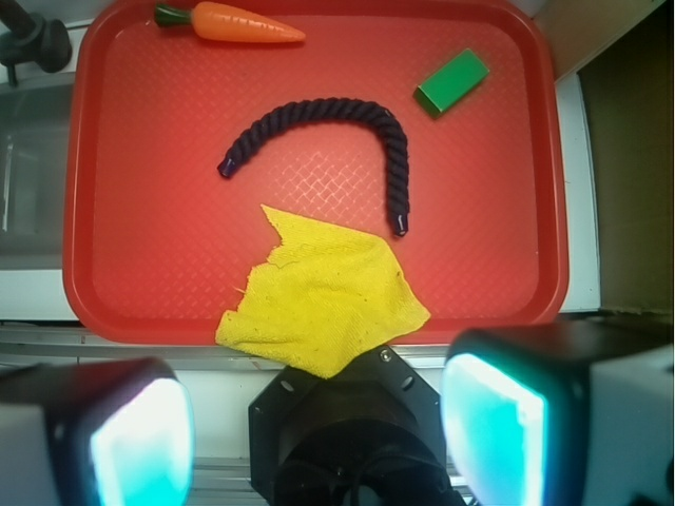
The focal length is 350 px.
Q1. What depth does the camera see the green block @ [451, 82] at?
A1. approximately 274 mm

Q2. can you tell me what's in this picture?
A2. a red tray holds a toy carrot, a green block, a dark twisted rope and a yellow cloth, with a gripper's two glowing fingers at the bottom edge.

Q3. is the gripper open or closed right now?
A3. it's open

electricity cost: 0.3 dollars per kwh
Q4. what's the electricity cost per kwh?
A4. it's 0.3 dollars per kwh.

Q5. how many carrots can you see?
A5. just one

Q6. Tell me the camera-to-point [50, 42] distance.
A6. approximately 261 mm

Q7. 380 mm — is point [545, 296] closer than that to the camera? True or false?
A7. true

